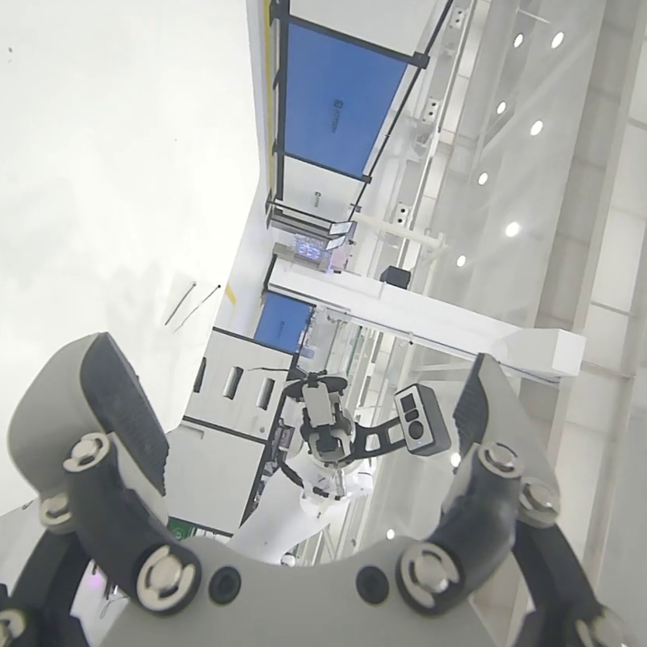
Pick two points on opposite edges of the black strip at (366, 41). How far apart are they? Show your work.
Actual size ≈ 83.8 cm
Edges: (287, 14), (427, 63)
Apparent size = √((427 - 287)² + (63 - 14)²) = 148 px
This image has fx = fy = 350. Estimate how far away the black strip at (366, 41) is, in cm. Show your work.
Depth = focal length × actual size / apparent size = 350 × 83.8 / 148 = 198.2 cm
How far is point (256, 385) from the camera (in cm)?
119.2
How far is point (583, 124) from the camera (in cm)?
341.4
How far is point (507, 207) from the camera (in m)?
4.059
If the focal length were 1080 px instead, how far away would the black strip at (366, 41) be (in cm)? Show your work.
Depth = focal length × actual size / apparent size = 1080 × 83.8 / 148 = 611.5 cm
